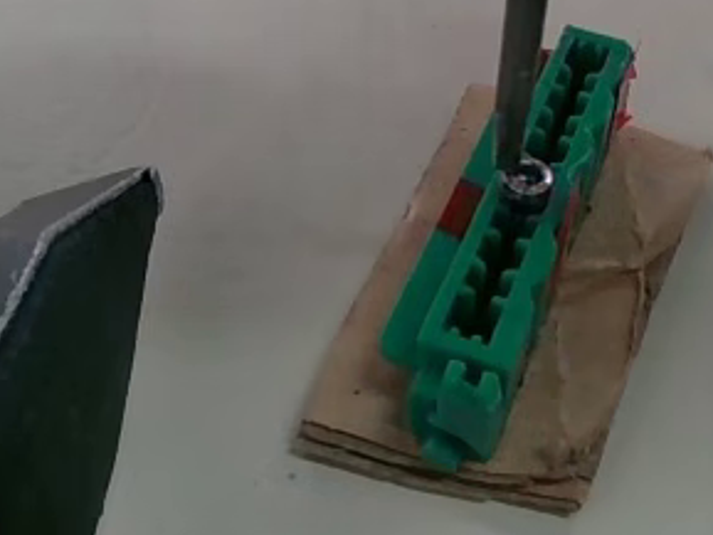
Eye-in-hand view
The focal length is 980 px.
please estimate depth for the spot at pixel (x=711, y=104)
Estimated at 4 in.

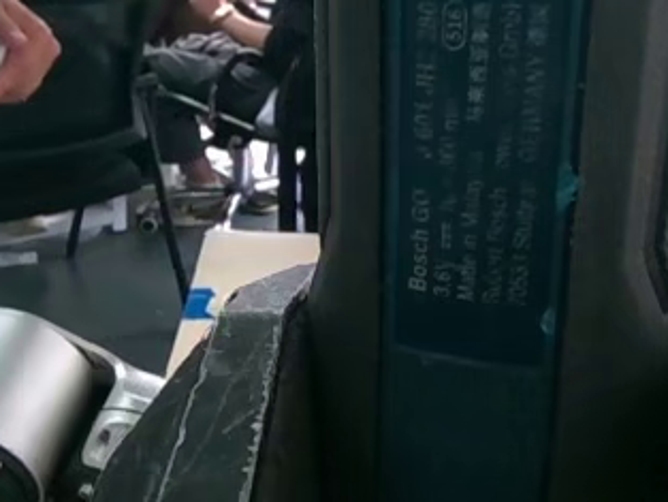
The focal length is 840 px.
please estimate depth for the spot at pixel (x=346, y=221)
Estimated at 3 in.

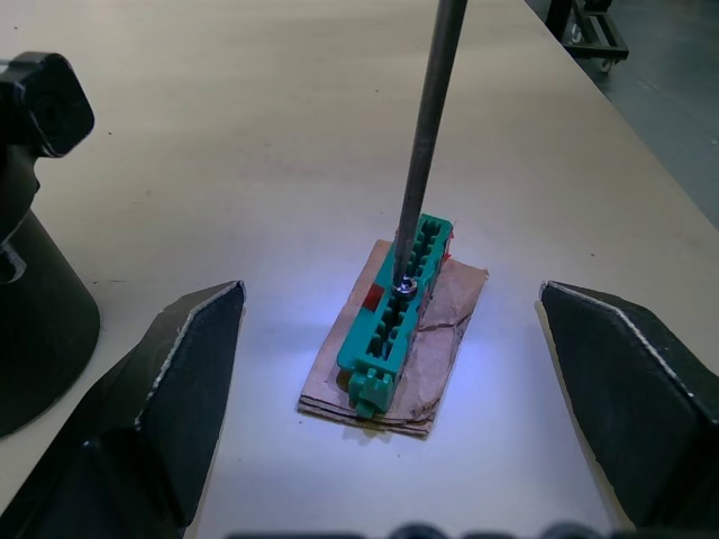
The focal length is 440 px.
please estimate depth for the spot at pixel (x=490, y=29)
Estimated at 9 in.

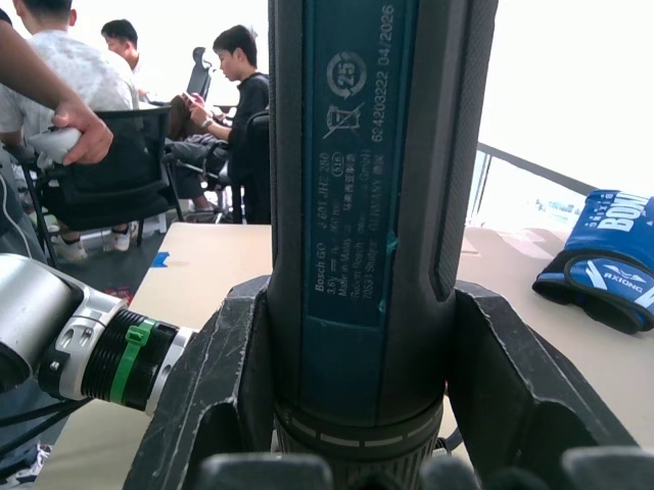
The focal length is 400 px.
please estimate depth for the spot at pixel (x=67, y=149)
Estimated at 22 in.

